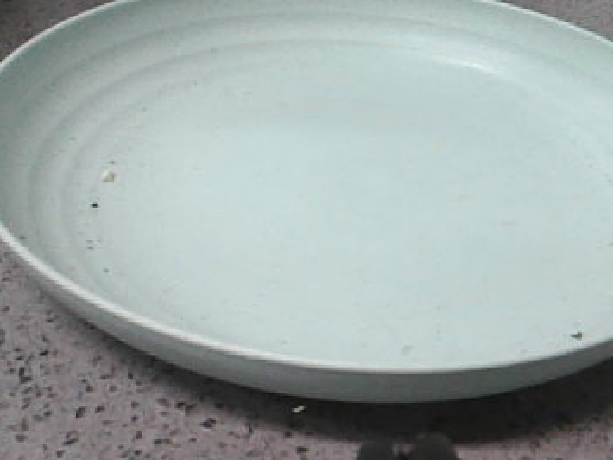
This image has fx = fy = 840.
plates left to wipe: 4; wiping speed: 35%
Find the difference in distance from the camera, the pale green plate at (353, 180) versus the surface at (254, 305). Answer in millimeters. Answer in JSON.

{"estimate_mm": 46}

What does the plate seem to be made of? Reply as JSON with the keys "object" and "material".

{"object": "plate", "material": "plastic"}

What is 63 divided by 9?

It's 7

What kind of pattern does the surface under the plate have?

It is speckled with small dark flecks.

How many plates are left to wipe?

4 plates

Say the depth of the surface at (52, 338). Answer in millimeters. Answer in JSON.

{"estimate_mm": 197}

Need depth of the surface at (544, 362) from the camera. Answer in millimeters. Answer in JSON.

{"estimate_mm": 158}

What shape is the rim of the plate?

The plate's rim is round, looking like an oval from this angle.

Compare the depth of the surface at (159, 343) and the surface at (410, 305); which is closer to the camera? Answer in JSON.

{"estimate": "surface at (159, 343)"}

